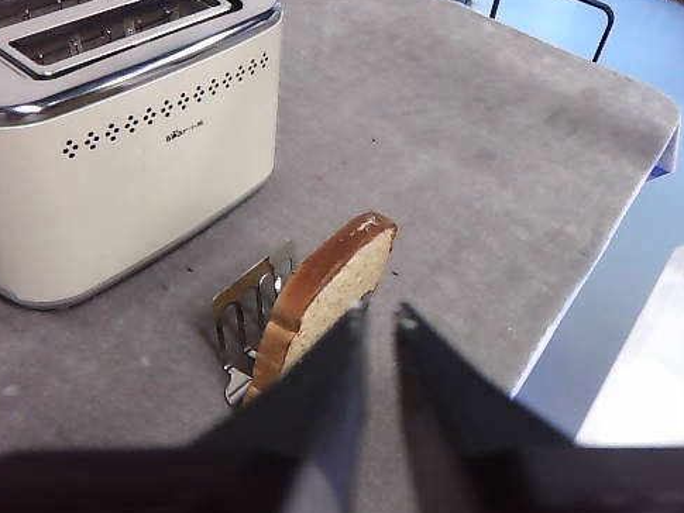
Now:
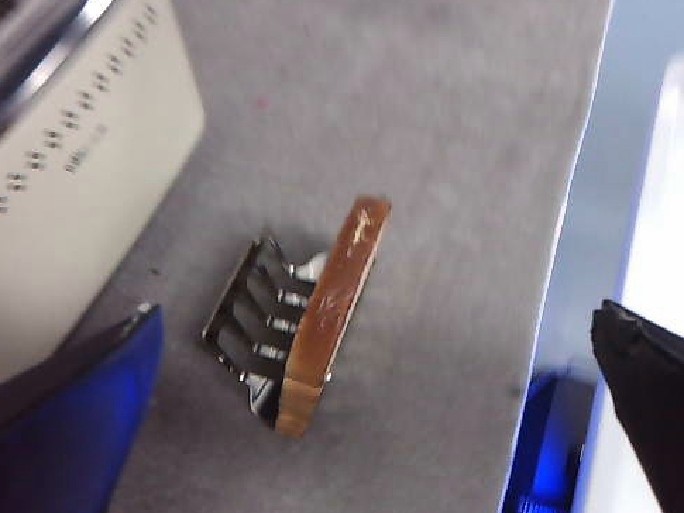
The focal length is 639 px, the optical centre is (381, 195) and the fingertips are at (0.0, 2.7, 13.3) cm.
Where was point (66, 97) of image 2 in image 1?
[185, 82]
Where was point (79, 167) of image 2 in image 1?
[175, 141]
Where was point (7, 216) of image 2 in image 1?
[114, 145]
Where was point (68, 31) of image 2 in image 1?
[204, 40]
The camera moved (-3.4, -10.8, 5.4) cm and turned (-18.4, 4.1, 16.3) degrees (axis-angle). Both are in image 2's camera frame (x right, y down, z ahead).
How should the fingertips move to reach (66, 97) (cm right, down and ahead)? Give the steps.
Match in image 1: (185, 82)
Lens distortion: small
Corrected for the turn = (185, 82) rotated by (18.4, -4.1, -16.3) degrees = (52, -76)
Disparity in y = -76 − 97 = -173 px
Pixels from centre = -76 − 195 = -271 px
Depth = (focal length × move down − pixels from centre × move ahead) / disparity = (639 × (-10.8) − (-271) × 5.4) / (-173) = (-6901.2 − (-1463.4)) / (-173) = -5437.8 / (-173) = 31.4 cm
Right of the camera ≈ -15.3 cm
Down from the camera ≈ -4.8 cm
Offset = (right, down, depth) − fingertips = (-15.3, -4.8, 31.4) − (0.0, 2.7, 13.3) = (-15.3, -7.5, 18.1) cm
Would closing now pinch that exact spot? no
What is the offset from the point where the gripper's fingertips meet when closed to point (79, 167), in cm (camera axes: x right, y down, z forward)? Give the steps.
Match in image 1: (175, 141)
Lens distortion: small
Corrected for the turn = (175, 141) rotated by (18.4, -4.1, -16.3) degrees = (69, -5)
Disparity in y = -5 − 167 = -172 px
Pixels from centre = -5 − 195 = -200 px
Depth = (focal length × move down − pixels from centre × move ahead) / disparity = (639 × (-10.8) − (-200) × 5.4) / (-172) = (-6901.2 − (-1080)) / (-172) = -5821.2 / (-172) = 33.8 cm
Right of the camera = (x − centre x) × depth / focal length = (79 − 381) × 33.8 / 639 = -16.0 cm
Down from the camera = (y − centre y) × depth / focal length = (167 − 195) × 33.8 / 639 = -1.5 cm
Offset = (right, down, depth) − fingertips = (-16.0, -1.5, 33.8) − (0.0, 2.7, 13.3) = (-16.0, -4.2, 20.5) cm
Would closing now pinch that exact spot? no
